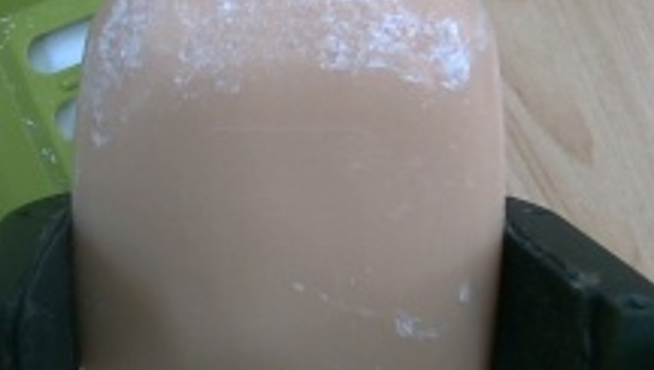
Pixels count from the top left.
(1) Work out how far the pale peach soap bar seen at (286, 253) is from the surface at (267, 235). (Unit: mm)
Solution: 3
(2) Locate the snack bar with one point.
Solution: Can't see any snack bar.
